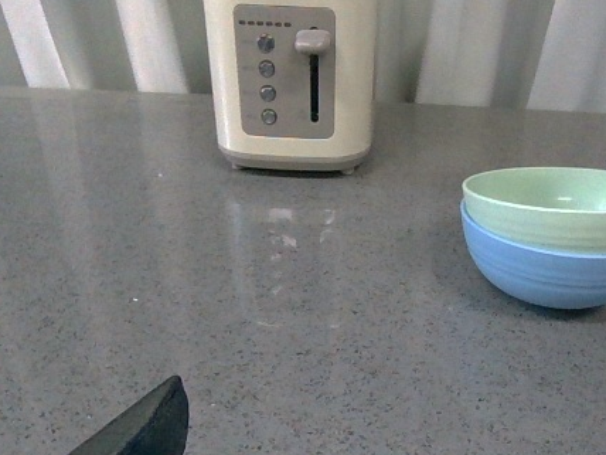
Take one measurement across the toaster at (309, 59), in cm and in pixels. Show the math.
Real size: about 14.4 cm
Edges: (209, 56), (373, 62)
Size in the image = sqrt((373 - 209)^2 + (62 - 56)^2) = 164 px
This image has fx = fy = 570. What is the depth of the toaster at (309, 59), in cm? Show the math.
Depth = focal length * real size / size in the image = 570 * 14.4 / 164 = 50.0 cm
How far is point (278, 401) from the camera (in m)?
0.30
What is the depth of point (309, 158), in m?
0.54
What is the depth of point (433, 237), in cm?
46.4
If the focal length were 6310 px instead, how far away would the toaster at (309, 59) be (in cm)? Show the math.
Depth = focal length * real size / size in the image = 6310 * 14.4 / 164 = 554.0 cm
